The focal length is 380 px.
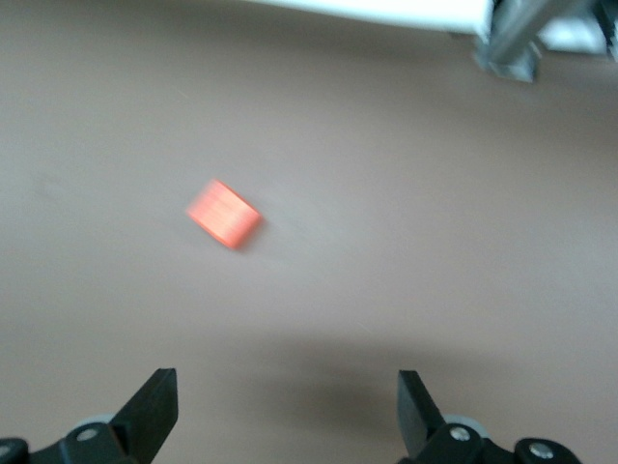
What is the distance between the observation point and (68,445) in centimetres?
9.9

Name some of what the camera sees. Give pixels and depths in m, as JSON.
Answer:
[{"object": "orange-red cube", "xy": [224, 214], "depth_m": 0.396}]

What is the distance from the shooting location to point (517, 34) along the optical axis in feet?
1.244

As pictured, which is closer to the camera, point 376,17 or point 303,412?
point 303,412

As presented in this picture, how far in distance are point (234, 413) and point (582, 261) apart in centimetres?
44.6

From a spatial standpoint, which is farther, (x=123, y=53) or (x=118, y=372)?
(x=123, y=53)

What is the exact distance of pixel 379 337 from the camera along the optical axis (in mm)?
433

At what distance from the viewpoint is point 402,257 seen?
1.447 ft

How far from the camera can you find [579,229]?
17.51 inches

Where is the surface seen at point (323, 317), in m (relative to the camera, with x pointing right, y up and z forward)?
(0.014, -0.094, 0.435)

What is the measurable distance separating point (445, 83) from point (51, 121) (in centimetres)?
48.5

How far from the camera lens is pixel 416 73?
460 millimetres

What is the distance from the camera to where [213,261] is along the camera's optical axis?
1.443 feet

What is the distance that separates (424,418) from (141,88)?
1.585 ft

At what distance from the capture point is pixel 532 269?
441 millimetres

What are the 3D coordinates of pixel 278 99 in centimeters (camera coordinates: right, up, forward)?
(-4.1, 16.7, 45.6)

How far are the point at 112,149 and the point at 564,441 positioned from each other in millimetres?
629
